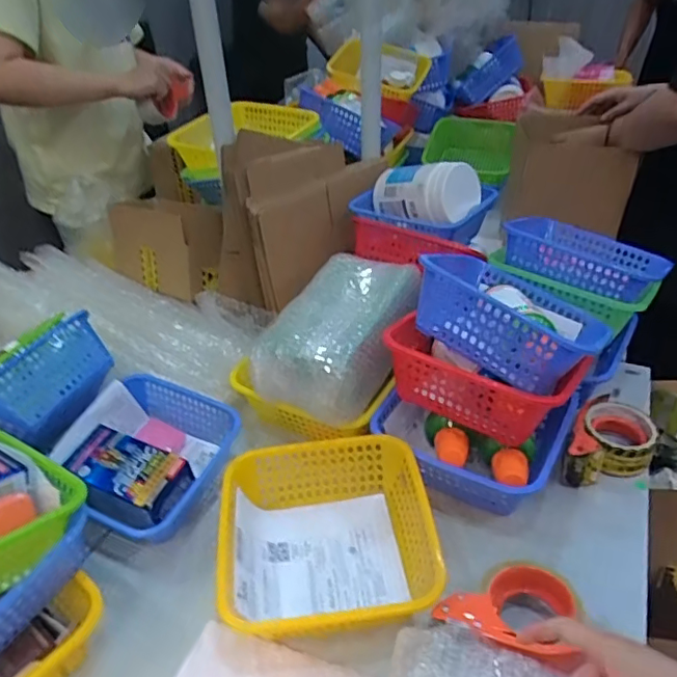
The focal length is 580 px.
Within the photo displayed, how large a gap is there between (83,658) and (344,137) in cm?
105.0

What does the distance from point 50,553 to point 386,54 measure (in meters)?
1.512

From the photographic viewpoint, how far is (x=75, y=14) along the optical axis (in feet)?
4.621

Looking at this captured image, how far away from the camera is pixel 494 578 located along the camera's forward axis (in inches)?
23.25

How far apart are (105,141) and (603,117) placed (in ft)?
3.688

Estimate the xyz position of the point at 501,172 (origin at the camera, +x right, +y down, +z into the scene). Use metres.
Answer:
(0.393, -0.400, 1.411)

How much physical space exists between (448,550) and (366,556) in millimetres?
98

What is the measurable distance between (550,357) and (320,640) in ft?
1.238

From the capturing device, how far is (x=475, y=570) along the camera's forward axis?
2.221ft

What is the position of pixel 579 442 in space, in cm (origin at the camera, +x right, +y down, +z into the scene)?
(30.1, 13.0, 72.7)

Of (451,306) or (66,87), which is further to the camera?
(66,87)

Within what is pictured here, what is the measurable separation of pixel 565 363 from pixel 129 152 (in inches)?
48.80

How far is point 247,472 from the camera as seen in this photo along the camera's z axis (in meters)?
0.724

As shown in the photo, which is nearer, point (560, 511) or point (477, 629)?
point (477, 629)

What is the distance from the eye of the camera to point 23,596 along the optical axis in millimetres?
523

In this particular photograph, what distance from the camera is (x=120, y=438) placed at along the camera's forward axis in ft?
2.381

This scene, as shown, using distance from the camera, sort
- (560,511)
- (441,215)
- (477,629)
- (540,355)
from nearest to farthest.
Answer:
(477,629)
(540,355)
(560,511)
(441,215)

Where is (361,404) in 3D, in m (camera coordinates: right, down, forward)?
(0.029, 0.081, 0.714)

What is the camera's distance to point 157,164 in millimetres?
1499

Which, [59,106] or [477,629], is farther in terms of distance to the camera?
[59,106]

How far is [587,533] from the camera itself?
27.38 inches

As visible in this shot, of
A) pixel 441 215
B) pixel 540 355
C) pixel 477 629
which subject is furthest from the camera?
pixel 441 215

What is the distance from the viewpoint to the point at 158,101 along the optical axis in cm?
131.7
